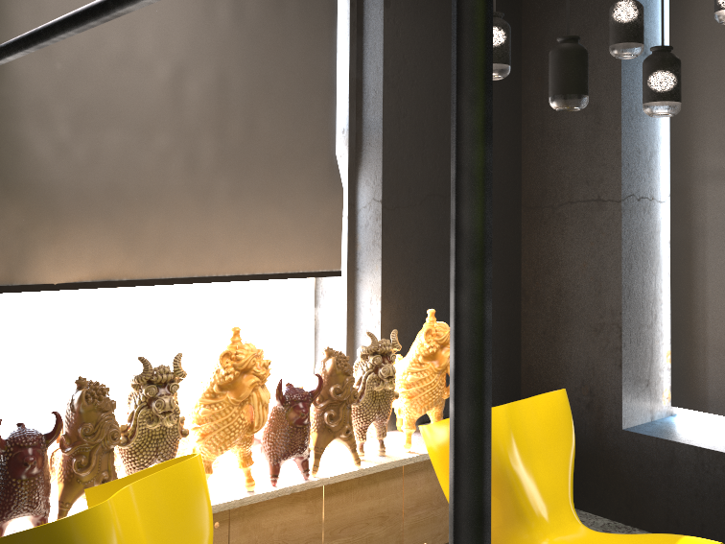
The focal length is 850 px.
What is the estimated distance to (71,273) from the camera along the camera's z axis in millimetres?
3531

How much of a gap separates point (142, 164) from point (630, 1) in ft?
6.97

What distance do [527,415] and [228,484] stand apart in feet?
4.08

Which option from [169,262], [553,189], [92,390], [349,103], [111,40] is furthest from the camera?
[553,189]

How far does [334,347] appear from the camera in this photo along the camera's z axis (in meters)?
4.58

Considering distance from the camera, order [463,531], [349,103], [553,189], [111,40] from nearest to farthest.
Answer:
[463,531] < [111,40] < [349,103] < [553,189]

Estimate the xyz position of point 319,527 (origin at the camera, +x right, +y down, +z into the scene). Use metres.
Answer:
(-0.18, 1.06, 3.67)

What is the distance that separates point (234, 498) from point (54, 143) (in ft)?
5.18

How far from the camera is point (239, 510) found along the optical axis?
3.41 m

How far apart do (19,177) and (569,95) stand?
21.3m

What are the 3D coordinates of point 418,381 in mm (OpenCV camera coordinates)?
(257, 495, 3945)

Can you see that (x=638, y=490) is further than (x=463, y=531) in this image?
Yes

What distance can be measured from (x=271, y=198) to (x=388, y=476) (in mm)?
1404

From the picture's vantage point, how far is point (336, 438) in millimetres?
3696

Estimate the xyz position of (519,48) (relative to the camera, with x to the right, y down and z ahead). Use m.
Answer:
(0.94, -1.33, 4.95)

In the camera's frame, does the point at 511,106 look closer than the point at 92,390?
No

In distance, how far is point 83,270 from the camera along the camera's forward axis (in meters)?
3.57

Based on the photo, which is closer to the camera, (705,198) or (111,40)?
(111,40)

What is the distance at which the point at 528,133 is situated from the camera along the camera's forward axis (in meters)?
4.96

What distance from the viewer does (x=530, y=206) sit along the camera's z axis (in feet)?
16.3

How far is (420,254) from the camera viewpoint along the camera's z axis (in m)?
4.51

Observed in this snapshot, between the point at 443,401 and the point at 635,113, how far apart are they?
6.25ft

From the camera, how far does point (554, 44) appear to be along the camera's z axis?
478 centimetres
